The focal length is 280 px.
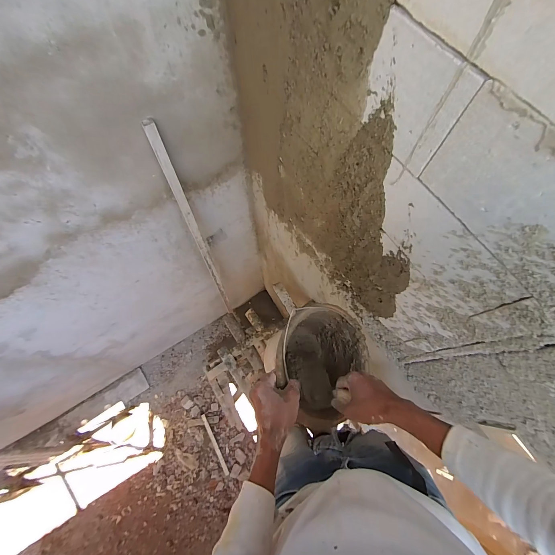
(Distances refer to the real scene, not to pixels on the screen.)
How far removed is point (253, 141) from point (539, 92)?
3.672ft

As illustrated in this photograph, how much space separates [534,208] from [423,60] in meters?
0.292

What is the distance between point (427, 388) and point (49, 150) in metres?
1.615

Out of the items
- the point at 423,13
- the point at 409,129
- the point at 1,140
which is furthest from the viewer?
the point at 1,140

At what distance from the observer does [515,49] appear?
0.342 meters

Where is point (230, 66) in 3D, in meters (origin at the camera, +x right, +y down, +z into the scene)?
(-0.178, -0.797, 1.039)

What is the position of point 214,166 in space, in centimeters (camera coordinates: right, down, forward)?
(-32.1, -56.5, 139.7)

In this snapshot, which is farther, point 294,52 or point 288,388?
point 294,52

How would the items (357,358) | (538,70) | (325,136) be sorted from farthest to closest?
(325,136) → (357,358) → (538,70)

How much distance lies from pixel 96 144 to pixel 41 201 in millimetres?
325

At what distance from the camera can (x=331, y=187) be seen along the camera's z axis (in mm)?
891

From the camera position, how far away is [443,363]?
85.6cm

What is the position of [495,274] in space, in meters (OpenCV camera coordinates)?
(0.420, -0.007, 0.531)

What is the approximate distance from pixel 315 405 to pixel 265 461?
0.211 m

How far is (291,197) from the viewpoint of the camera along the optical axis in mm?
1217

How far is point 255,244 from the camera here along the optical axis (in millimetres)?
2386

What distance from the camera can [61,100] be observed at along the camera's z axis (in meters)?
0.856

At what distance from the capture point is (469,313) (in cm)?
64.5

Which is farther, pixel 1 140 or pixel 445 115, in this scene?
pixel 1 140

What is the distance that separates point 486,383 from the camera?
727mm

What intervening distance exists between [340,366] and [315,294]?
3.098 feet

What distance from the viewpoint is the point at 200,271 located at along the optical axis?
2.217m

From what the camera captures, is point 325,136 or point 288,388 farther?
point 325,136
